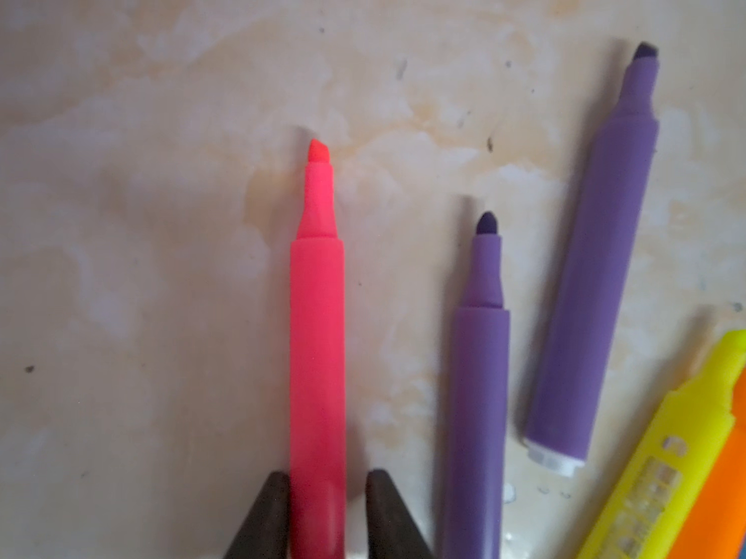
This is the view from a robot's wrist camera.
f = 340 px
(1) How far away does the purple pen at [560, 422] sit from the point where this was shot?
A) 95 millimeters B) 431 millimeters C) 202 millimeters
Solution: A
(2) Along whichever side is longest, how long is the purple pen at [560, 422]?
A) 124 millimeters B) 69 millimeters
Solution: A
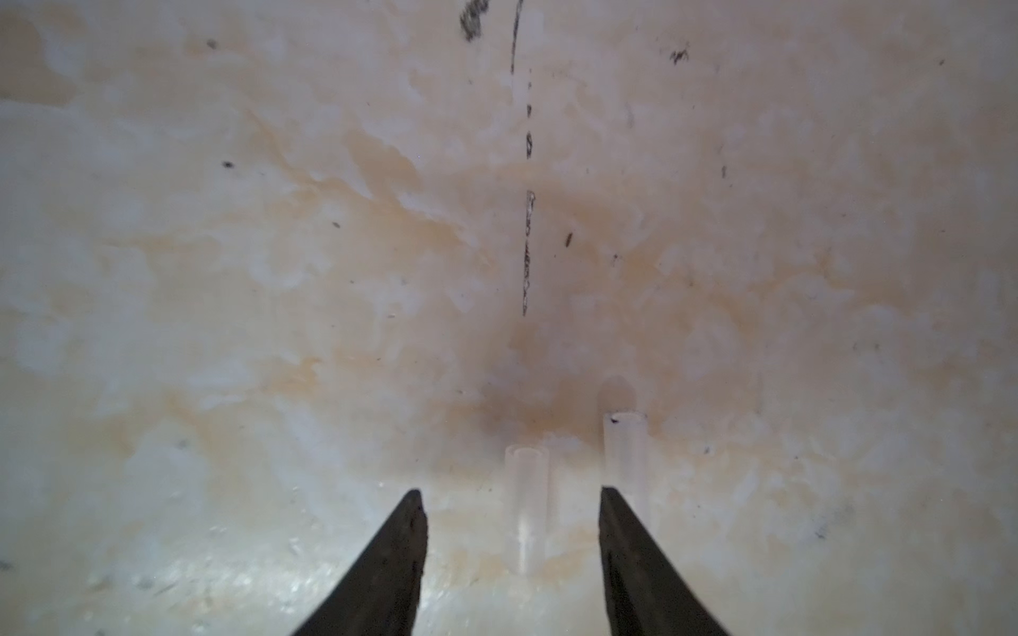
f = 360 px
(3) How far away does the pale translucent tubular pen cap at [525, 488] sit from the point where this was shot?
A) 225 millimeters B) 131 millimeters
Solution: B
